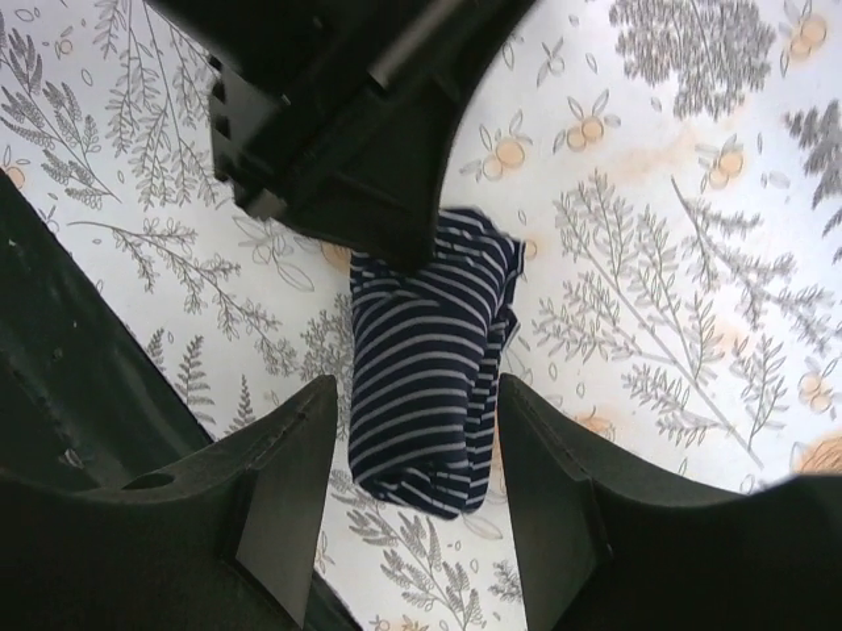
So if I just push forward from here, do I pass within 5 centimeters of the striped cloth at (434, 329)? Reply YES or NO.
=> YES
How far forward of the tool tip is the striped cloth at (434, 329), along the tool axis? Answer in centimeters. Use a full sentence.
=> Along where the gripper points, the separation between its tips and the striped cloth at (434, 329) is 4.0 centimeters.
